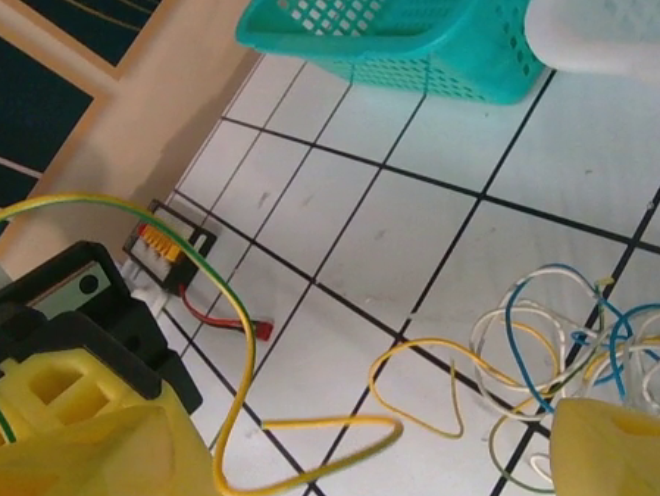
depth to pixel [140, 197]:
73.0 cm
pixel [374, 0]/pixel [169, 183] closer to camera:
Pixel [374, 0]
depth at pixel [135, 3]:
66.0 cm
